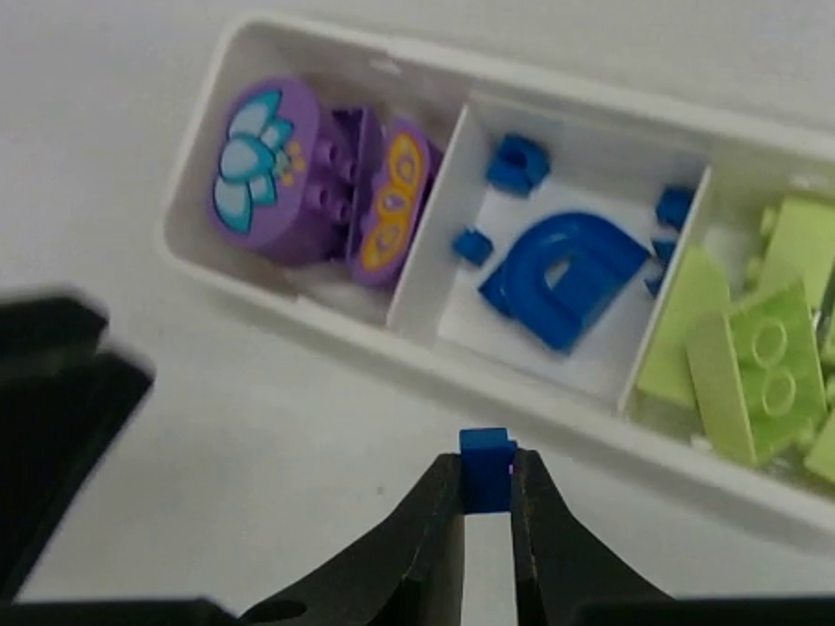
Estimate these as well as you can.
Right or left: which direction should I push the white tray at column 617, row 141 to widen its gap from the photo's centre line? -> right
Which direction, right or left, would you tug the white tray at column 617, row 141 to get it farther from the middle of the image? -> right
